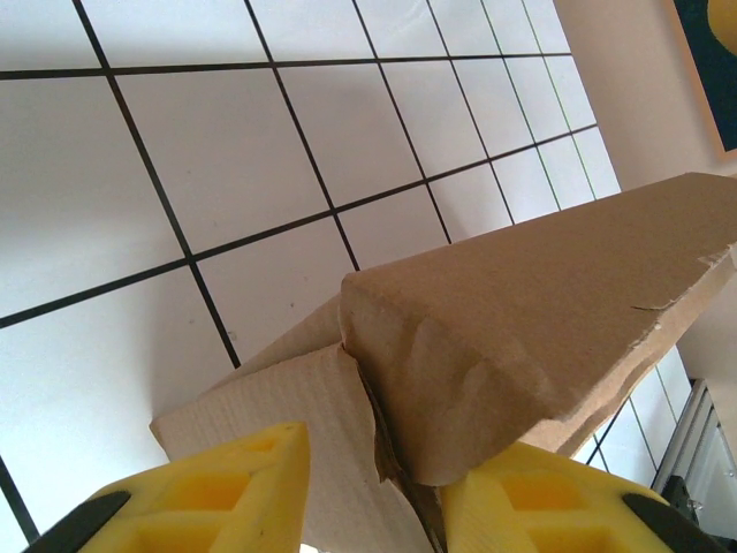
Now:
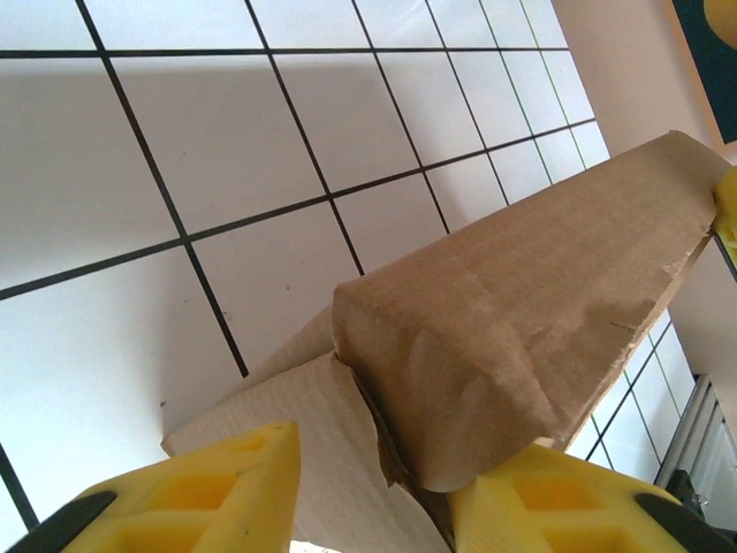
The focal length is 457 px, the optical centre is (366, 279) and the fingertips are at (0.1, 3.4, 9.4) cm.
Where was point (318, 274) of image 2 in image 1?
[322, 292]
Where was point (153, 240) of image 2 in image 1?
[159, 260]
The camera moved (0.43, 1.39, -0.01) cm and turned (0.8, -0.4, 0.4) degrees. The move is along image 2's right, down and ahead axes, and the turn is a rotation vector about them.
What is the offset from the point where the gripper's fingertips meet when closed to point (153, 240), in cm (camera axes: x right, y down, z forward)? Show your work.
Same point in image 1: (159, 260)
Lens distortion: small
Corrected for the turn = (159, 260) rotated by (-0.8, 0.4, -0.4) degrees = (163, 268)
Parallax in y = 268 - 240 = 28 px
Pixels from centre = 268 - 279 = -11 px
Depth = (focal length × move down - pixels from centre × move ahead) / parallax = (457 × 1.39 - (-11) × (-0.01)) / 28 = (635.23 - 0.11) / 28 = 635.12 / 28 = 22.7 cm
Right of the camera = (x - centre x) × depth / focal length = (153 - 366) × 22.7 / 457 = -10.6 cm
Down from the camera = (y - centre y) × depth / focal length = (240 - 279) × 22.7 / 457 = -1.9 cm
Offset = (right, down, depth) - fingertips = (-10.6, -1.9, 22.7) - (0.1, 3.4, 9.4) = (-10.7, -5.3, 13.3) cm
Between the fingers? no
